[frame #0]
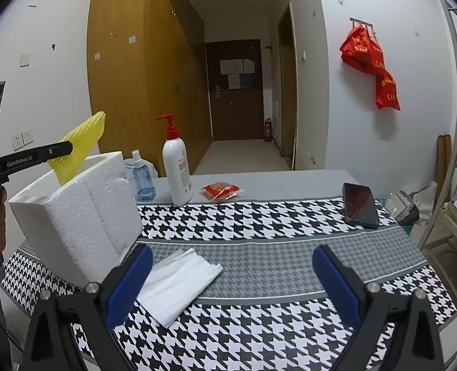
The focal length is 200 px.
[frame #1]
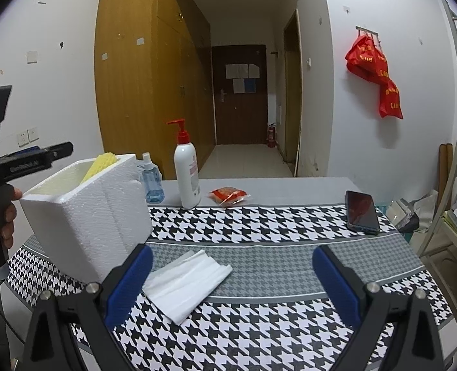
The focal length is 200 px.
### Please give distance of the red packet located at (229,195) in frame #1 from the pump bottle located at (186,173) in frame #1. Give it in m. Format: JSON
{"result_m": 0.11}

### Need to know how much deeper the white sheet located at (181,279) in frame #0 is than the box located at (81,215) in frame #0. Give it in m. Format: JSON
{"result_m": 0.05}

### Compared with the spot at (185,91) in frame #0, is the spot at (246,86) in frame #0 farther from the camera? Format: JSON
{"result": true}

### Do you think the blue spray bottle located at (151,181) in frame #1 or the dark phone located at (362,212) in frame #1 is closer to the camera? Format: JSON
{"result": "dark phone"}

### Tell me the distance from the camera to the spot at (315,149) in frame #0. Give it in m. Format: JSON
{"result_m": 1.48}

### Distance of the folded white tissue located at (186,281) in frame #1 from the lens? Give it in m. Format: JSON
{"result_m": 0.26}

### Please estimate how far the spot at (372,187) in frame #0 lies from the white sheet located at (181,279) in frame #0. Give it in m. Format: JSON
{"result_m": 1.66}

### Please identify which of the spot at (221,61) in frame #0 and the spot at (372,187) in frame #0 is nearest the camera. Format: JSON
{"result": "spot at (372,187) in frame #0"}

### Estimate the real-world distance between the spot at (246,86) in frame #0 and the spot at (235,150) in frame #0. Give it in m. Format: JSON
{"result_m": 1.35}

